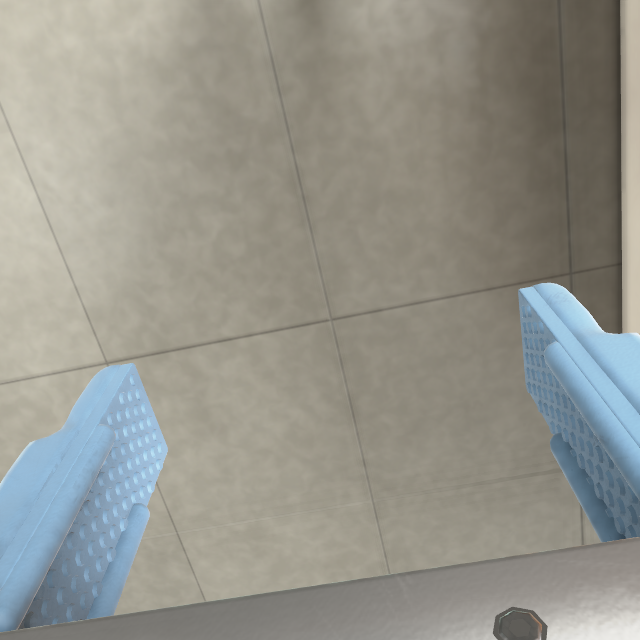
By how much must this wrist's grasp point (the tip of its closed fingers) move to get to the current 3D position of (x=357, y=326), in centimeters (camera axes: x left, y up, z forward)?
(-9.3, -0.3, 138.4)

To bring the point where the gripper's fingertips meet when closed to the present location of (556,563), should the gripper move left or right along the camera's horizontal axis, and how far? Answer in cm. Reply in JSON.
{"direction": "right", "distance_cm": 2.1}

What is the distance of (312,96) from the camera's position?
1.306 m

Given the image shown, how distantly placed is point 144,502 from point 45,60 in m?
1.391

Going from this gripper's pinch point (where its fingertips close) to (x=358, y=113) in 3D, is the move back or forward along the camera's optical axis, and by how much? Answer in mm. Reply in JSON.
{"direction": "forward", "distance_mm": 1168}

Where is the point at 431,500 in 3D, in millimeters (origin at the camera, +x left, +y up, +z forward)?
(-328, -530, 1773)

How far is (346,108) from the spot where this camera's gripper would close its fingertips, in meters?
1.258

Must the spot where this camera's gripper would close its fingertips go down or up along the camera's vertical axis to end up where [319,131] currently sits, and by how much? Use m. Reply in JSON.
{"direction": "up", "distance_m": 0.431}

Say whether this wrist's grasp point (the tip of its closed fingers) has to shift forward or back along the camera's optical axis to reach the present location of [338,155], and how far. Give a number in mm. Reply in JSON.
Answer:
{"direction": "forward", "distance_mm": 1205}

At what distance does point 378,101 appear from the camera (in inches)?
51.57

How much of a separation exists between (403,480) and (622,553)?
5.747 ft

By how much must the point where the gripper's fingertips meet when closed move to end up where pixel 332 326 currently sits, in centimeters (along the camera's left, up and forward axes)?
(-2.9, -0.3, 138.4)

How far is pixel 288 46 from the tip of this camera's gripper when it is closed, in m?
1.260

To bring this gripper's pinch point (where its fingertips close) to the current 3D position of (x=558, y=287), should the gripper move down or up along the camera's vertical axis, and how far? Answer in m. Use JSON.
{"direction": "up", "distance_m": 0.021}

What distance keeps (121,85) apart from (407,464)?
121.4 cm

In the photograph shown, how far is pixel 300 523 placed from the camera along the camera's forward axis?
71.36 inches

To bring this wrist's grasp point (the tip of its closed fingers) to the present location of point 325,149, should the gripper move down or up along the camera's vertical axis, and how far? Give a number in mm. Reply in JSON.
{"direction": "up", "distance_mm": 396}

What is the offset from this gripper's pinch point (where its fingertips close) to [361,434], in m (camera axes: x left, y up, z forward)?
(-0.112, -0.304, 1.523)

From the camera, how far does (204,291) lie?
1.499m

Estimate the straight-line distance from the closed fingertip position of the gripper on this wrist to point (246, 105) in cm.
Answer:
126.8
